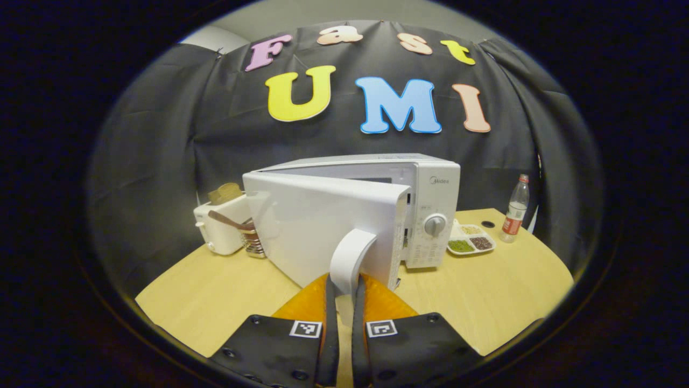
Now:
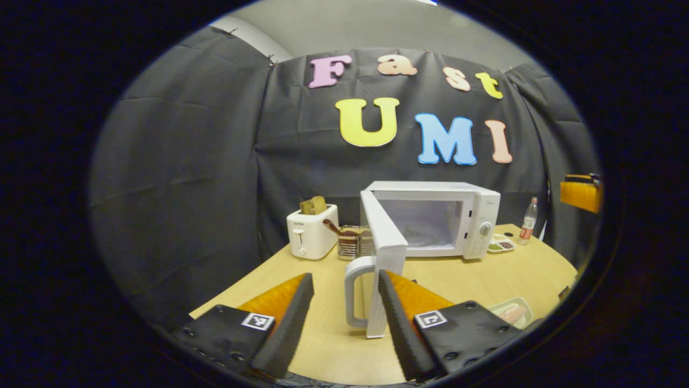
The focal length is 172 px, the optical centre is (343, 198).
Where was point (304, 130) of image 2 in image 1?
[235, 114]
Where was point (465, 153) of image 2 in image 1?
[425, 120]
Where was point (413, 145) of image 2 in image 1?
[355, 113]
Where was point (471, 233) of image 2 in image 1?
[412, 230]
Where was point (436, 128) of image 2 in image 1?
[384, 92]
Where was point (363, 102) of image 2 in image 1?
[294, 75]
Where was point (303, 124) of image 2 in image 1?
[234, 108]
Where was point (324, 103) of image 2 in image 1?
[257, 83]
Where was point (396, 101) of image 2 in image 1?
[332, 68]
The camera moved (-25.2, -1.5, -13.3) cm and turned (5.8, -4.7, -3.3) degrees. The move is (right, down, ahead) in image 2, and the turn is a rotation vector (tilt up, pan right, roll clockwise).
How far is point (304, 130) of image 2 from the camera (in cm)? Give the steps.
In image 1: (235, 114)
Lens distortion: too large to triangulate
Estimated depth ≈ 87.1 cm
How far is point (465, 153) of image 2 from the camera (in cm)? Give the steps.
In image 1: (425, 120)
Lens distortion: too large to triangulate
Estimated depth ≈ 74.8 cm
